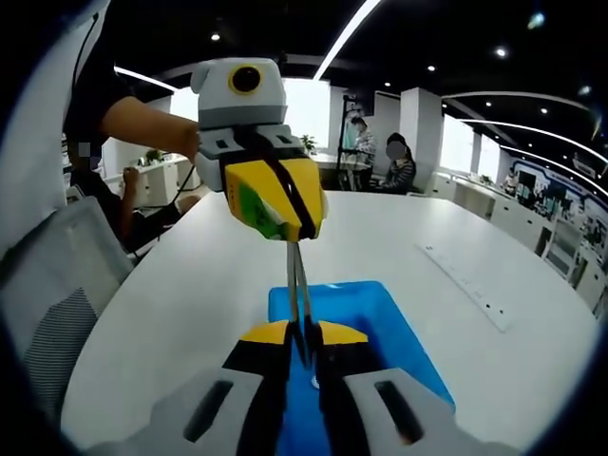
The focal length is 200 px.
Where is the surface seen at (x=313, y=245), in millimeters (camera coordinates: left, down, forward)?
(-18, 26, 385)

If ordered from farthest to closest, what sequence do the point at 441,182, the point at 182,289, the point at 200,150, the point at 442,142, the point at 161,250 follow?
the point at 442,142, the point at 441,182, the point at 161,250, the point at 182,289, the point at 200,150

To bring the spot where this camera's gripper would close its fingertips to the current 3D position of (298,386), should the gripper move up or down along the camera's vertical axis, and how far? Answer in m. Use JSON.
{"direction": "down", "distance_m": 0.074}

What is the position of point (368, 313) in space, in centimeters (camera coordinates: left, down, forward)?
(-7.3, 9.3, 21.0)

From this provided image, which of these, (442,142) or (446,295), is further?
(442,142)

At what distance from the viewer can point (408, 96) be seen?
3.240 meters

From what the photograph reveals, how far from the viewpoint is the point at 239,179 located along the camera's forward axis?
8.3 centimetres

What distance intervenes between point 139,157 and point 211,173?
4588 millimetres

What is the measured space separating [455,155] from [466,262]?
5563 mm

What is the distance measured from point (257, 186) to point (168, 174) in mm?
3666

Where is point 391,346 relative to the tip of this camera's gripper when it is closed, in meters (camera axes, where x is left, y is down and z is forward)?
(-0.081, 0.050, 0.034)

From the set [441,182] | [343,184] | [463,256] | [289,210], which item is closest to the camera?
[289,210]

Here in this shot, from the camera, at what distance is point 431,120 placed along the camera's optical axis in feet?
10.352

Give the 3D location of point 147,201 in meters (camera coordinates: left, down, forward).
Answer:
(2.758, -0.528, 2.711)

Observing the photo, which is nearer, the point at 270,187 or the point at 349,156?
the point at 270,187

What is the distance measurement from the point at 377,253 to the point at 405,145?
1941 mm

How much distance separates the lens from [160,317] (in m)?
0.185

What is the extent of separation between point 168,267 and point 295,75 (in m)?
4.642

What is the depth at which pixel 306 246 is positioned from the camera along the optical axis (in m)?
0.377

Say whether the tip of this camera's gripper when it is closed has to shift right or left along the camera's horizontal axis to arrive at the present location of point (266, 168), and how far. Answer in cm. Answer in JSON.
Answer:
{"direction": "left", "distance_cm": 2.2}

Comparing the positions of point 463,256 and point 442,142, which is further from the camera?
point 442,142

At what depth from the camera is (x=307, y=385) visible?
0.140 meters

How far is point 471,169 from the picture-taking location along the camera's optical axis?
4122mm

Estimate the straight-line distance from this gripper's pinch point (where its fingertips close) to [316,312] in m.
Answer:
0.084

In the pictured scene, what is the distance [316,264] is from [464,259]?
1.114 feet

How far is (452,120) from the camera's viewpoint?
3.607 m

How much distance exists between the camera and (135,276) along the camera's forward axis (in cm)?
24.0
